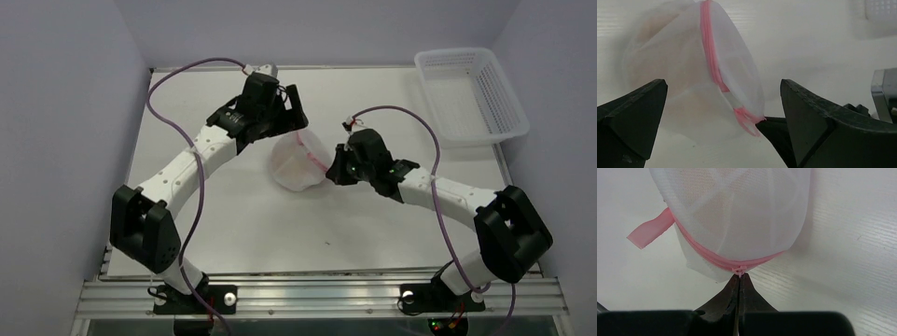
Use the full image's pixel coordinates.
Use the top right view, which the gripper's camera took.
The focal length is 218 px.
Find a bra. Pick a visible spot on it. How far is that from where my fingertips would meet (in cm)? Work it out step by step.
Where the fingertips would meet: pixel (722, 82), depth ≈ 14.9 cm
Bra: pixel (650, 45), depth ≈ 30.3 cm
Ahead = object depth − fingertip depth = 30.3 − 14.9 = 15.4 cm
Right of the fingertips ≈ -10.8 cm
Down from the fingertips ≈ -3.6 cm
Total distance = √(ahead² + right² + down²) = √(15.4² + (-10.8)² + (-3.6)²) = 19.2 cm
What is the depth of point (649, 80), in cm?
30.8
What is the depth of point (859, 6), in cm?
49.6
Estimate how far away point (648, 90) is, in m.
0.12
